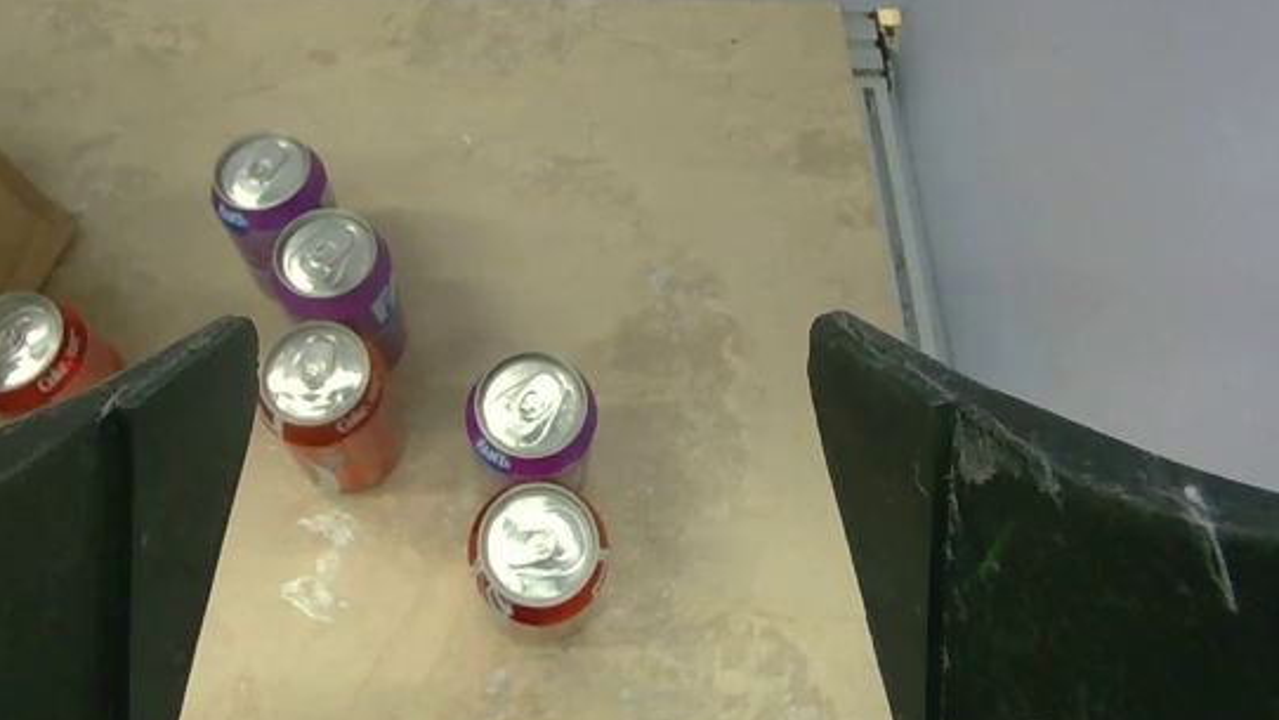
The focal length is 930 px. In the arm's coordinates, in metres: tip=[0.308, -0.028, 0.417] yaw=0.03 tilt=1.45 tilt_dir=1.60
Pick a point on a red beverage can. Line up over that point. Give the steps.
Red beverage can: at (326, 407)
Spot straight below the gripper: (548, 660)
Error right in the image ~ -0.106 m
Error up in the image ~ 0.100 m
Image right, in the arm's axes = (cos(yaw), sin(yaw)) = (cos(0.03), sin(0.03)) = (1.000, 0.030)
Image up, in the arm's axes = (-sin(yaw), cos(yaw)) = (-0.030, 1.000)
Move = error right * image right + error up * image up = -0.106 * (1.000, 0.030) + 0.100 * (-0.030, 1.000) = (-0.109, 0.097) m
Goal = tip + move = (0.308, -0.028) + (-0.109, 0.097) = (0.199, 0.069) m
Distance to move = sqrt((-0.109)**2 + 0.097**2) = 0.146 m
Lined up to begin with (within 0.02 m)? 0.146 >= 0.02, so no
